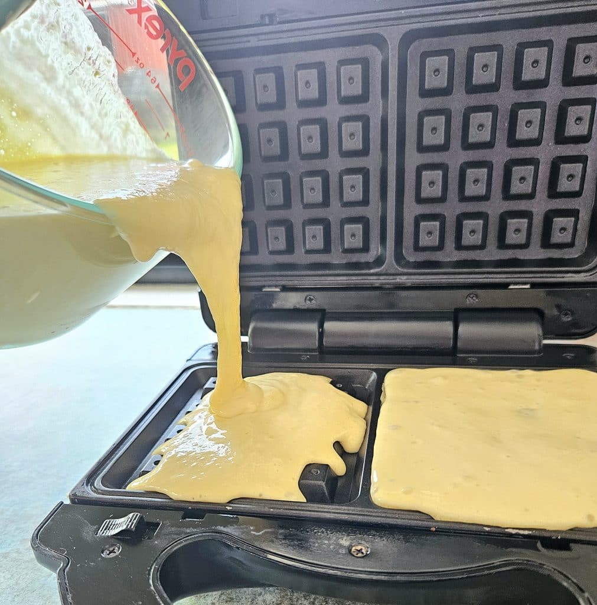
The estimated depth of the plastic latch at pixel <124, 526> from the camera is 32.0 cm.
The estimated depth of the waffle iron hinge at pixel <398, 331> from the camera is 43.0 cm.
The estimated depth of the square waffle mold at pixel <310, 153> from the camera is 42.3 cm.
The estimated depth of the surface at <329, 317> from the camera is 43.9 cm.
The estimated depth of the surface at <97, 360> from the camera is 51.3 cm.
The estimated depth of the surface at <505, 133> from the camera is 40.1 cm.
